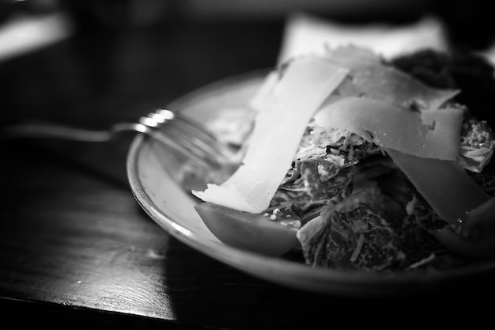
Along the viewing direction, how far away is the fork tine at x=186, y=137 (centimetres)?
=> About 32.6cm
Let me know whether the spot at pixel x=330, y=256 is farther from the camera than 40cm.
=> No
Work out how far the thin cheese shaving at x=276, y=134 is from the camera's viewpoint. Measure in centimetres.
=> About 28.8cm
